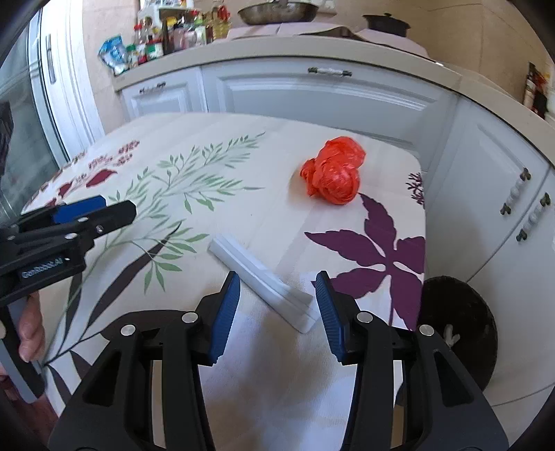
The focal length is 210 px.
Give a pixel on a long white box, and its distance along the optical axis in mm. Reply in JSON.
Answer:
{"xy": [262, 281], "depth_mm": 137}

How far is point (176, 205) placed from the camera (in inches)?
7.94

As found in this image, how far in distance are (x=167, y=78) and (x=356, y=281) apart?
76.9 cm

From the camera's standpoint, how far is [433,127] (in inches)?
19.10

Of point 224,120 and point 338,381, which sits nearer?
point 338,381

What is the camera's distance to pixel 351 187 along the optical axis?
6.74 inches

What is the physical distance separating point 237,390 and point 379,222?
0.172 meters

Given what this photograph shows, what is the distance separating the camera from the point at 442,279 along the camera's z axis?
30.9 centimetres

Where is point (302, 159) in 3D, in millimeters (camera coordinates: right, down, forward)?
(30, -79, 253)

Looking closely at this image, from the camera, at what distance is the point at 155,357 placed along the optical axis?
6.1 cm

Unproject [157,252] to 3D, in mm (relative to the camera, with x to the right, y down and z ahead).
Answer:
(-103, 25, 161)

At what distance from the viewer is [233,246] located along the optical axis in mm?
155

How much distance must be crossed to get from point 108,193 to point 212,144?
0.172 meters

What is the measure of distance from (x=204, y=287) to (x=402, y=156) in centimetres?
30.6

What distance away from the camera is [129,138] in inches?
14.96

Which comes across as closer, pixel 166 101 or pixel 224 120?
pixel 224 120

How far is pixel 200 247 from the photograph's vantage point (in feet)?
0.541

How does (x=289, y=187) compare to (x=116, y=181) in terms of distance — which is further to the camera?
(x=116, y=181)
